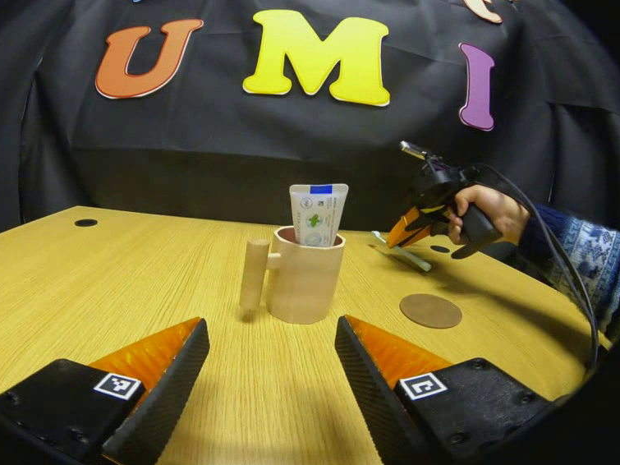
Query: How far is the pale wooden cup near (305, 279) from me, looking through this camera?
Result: 23.3 cm
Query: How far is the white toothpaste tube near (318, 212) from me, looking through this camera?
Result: 20.9 cm
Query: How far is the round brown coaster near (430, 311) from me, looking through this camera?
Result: 29.6 cm
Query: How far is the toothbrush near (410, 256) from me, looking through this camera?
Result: 45.9 cm
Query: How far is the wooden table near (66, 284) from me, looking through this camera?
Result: 18.6 cm
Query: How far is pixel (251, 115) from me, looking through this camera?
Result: 46.7 cm
